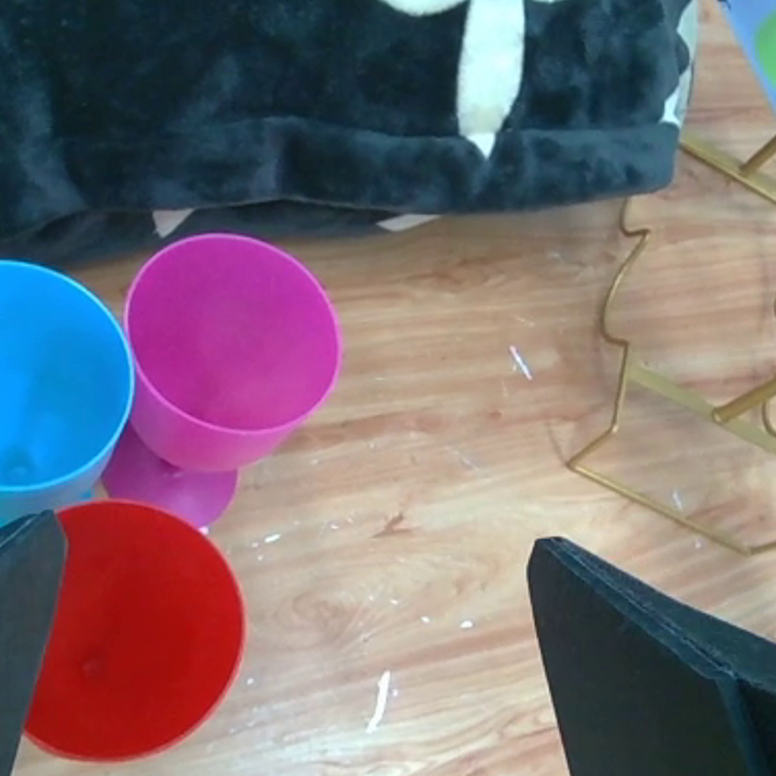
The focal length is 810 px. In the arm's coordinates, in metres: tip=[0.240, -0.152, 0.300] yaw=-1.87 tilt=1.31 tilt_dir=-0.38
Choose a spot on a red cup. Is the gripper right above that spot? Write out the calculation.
Red cup: at (172, 651)
Spot straight below the gripper: (165, 672)
Error right in the image ≈ 0.004 m
Error up in the image ≈ 0.010 m
Image right, in the arm's axes = (cos(yaw), sin(yaw)) = (cos(-1.87), sin(-1.87)) = (-0.295, -0.956)
Image up, in the arm's axes = (-sin(yaw), cos(yaw)) = (0.956, -0.295)
Move = error right × image right + error up × image up = 0.004 × (-0.295, -0.956) + 0.010 × (0.956, -0.295) = (0.008, -0.007) m
Target = tip + move = (0.240, -0.152) + (0.008, -0.007) = (0.248, -0.159) m
Length of the move = √(0.008² + (-0.007)²) = 0.011 m
Lined up (within 0.02 m)? 0.011 < 0.02, so yes
